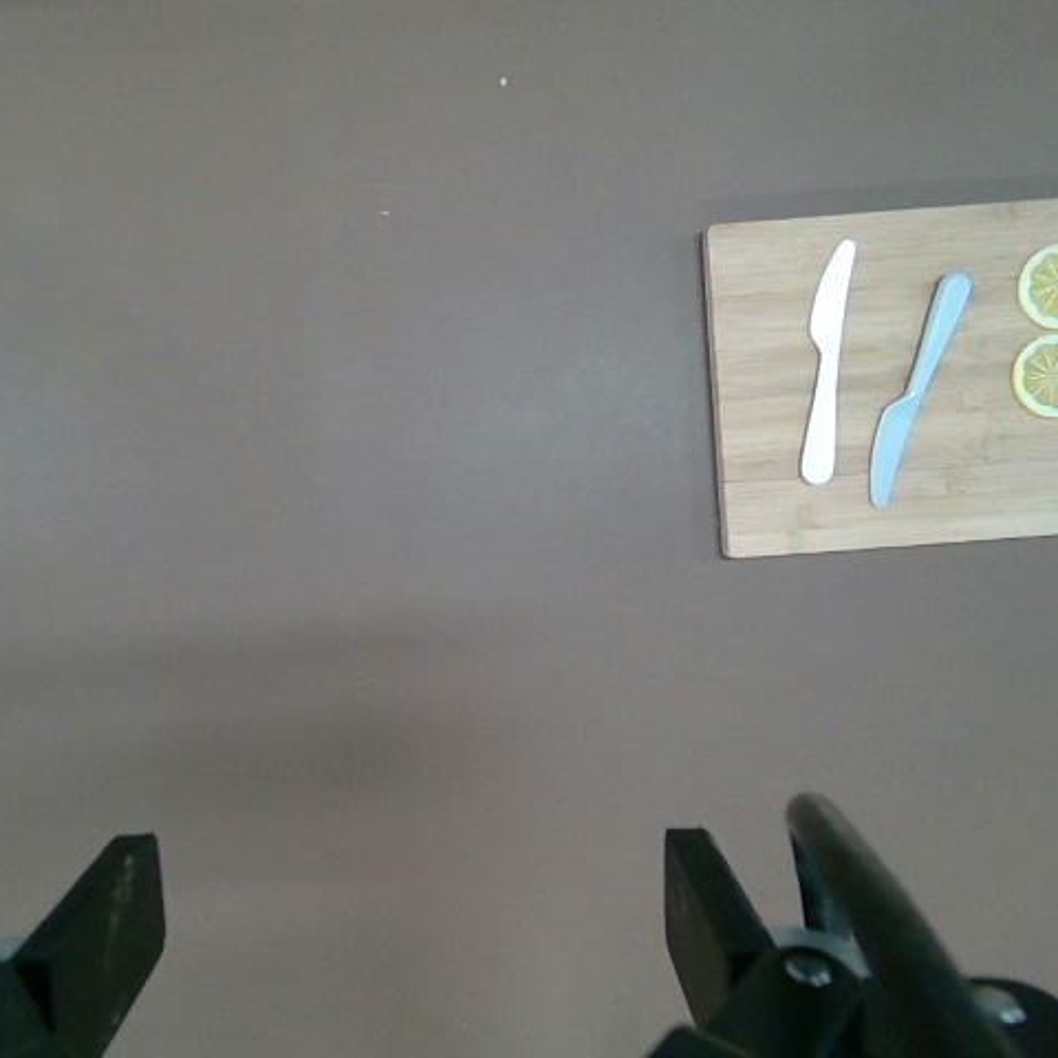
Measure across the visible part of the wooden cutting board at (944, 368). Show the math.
True size ~ 23.7 cm
Endpoints: (933, 210), (958, 540)
Size in pixels = sqrt((958 - 933)**2 + (540 - 210)**2) = 331 px
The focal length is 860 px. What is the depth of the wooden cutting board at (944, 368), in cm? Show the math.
Distance = focal length * true size / size in pixels = 860 * 23.7 / 331 = 61.6 cm
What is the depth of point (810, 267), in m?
0.606
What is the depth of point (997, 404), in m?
0.608
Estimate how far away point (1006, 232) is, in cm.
60.3
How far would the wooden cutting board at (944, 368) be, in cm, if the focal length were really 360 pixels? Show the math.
Distance = focal length * true size / size in pixels = 360 * 23.7 / 331 = 25.8 cm
